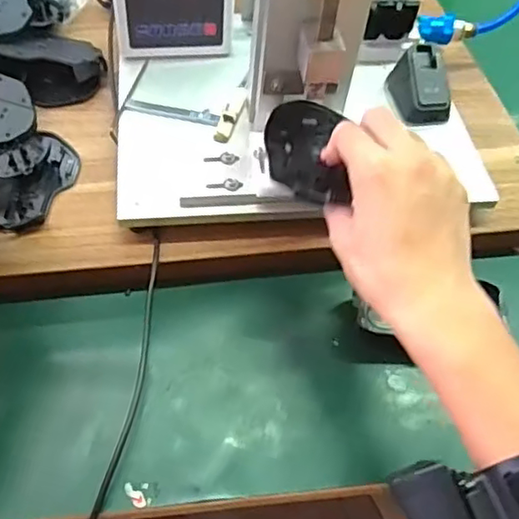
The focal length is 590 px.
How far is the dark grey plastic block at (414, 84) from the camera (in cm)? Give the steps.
Opposite edges: (418, 42), (418, 126)
Real size ~ 7.4 cm
Apparent size = 126 - 42 = 84 px
Depth = focal length * real size / apparent size = 590 * 7.4 / 84 = 52.0 cm
